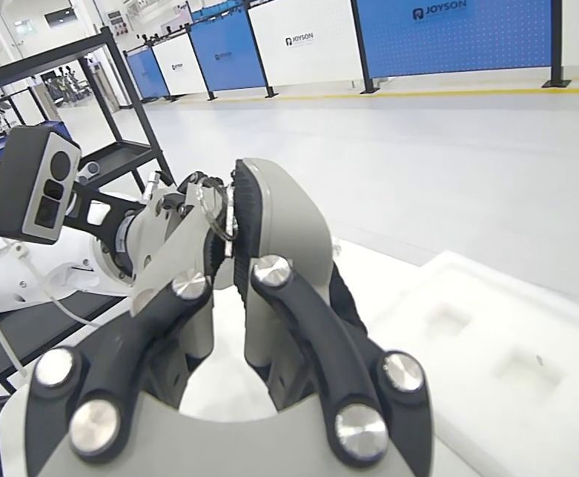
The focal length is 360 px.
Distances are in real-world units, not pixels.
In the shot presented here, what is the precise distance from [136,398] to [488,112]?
293.7cm

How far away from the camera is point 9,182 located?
175 millimetres

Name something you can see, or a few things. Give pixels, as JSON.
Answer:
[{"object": "key ring", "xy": [219, 217]}]

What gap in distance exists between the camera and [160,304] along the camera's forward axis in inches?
3.02

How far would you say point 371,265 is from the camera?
59.1cm

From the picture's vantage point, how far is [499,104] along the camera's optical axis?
254.6 cm

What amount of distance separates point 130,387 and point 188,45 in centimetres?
592.2

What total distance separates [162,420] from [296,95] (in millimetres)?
4671

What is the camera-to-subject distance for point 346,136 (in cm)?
277.5

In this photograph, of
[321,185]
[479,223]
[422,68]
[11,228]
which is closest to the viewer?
[11,228]

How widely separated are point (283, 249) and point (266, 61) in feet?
15.92

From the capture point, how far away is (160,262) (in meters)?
0.09

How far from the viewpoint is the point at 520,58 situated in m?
2.72

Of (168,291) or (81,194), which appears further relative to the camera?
(81,194)

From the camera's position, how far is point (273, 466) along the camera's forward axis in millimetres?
61

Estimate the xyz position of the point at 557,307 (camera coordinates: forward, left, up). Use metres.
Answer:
(0.426, -0.291, -0.075)

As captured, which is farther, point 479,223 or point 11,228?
point 479,223

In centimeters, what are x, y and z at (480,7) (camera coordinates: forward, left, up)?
(266.7, -149.6, 178.7)
